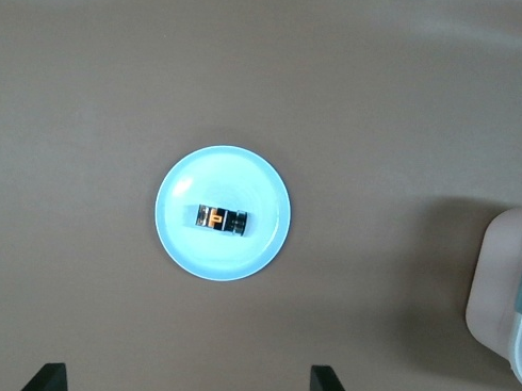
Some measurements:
Question: Please work out how wide the blue plate at (189, 246) is.
Answer: 186 mm.

Question: what depth is the blue plate at (189, 246) at
Answer: 584 mm.

Question: Estimate how far from the lens the orange switch at (222, 220) is.
Answer: 548 mm.

Question: Estimate how far from the lens the white box at (520, 297) is.
Answer: 438 mm.

